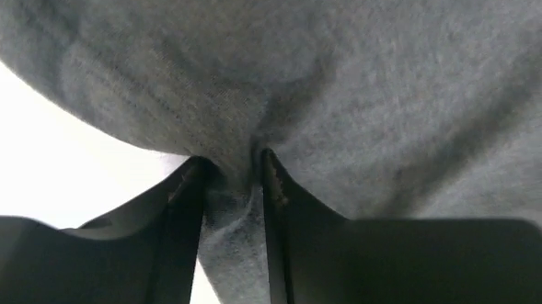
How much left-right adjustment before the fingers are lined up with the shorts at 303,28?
The side-to-side move that centers the gripper on the shorts at 303,28 is 2.5 centimeters right.

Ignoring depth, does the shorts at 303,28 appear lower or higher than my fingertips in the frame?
The shorts at 303,28 is higher in the frame.

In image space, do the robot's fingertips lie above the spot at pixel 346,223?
Yes.

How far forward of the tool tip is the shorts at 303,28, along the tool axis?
Ignoring sideways offset, the shorts at 303,28 are ahead of the fingertips along the gripper's pointing direction by 1.8 centimeters.

